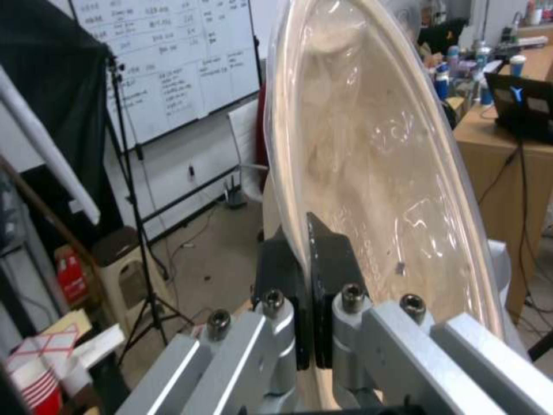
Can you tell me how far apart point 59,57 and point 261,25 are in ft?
6.980

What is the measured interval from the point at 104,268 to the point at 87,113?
1.009 meters

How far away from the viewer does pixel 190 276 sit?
2225mm

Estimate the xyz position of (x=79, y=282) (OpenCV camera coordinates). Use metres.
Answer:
(-1.407, 0.393, 1.993)

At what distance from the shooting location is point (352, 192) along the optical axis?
0.200 meters

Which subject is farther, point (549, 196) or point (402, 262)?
point (549, 196)

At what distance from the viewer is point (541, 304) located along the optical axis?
160.3 centimetres

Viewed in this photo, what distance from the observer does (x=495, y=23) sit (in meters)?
3.215

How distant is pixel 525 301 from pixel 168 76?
8.882 feet

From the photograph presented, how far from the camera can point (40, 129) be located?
827 millimetres

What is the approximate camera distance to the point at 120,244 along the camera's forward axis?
188.1 centimetres

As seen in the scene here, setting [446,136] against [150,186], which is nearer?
[446,136]

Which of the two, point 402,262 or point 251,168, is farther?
point 251,168

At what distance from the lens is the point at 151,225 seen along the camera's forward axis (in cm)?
260.0

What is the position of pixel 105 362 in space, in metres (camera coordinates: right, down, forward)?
(-0.614, 0.415, 0.999)

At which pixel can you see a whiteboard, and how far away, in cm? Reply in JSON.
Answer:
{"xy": [172, 63], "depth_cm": 225.6}

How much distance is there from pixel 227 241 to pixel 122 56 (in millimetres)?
1348

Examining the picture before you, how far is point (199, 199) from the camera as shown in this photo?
2.871m
